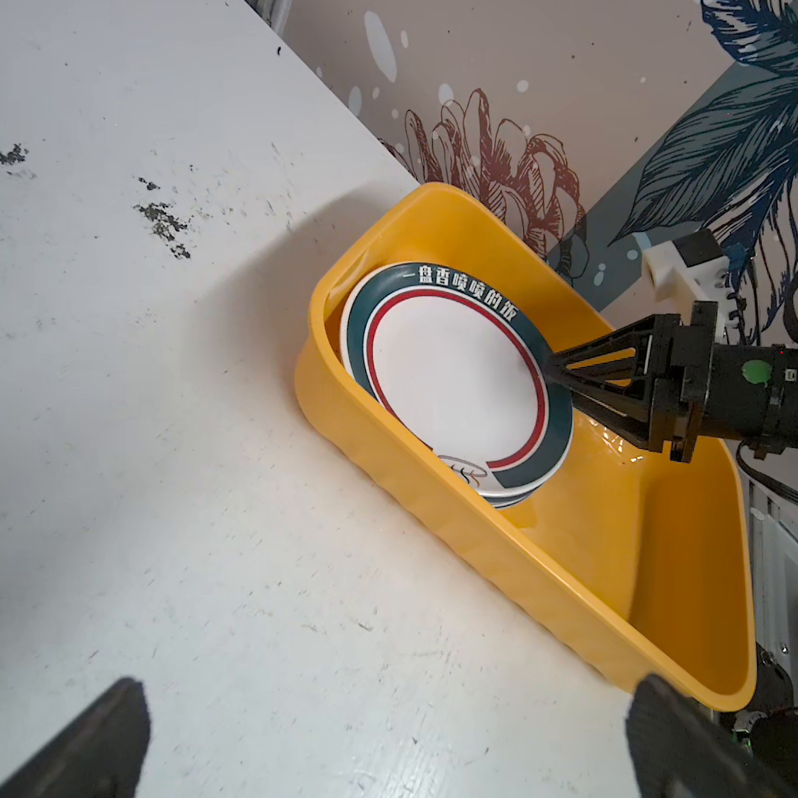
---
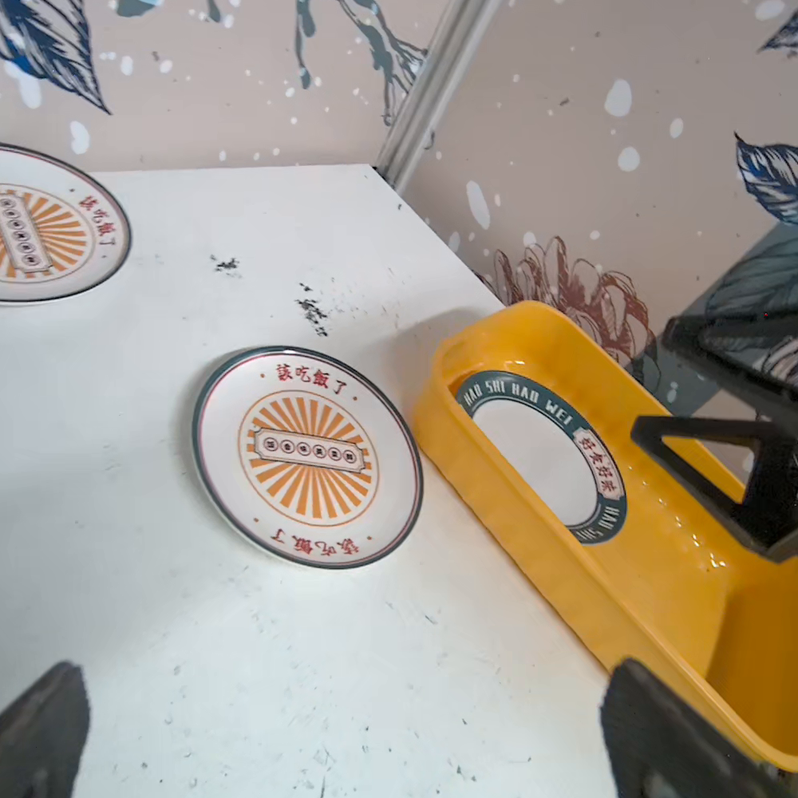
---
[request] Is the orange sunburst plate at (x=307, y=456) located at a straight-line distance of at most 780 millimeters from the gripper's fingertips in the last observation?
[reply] yes
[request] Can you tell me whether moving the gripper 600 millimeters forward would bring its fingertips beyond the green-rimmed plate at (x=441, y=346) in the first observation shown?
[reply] yes
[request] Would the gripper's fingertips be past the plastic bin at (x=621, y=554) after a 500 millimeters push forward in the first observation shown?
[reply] yes
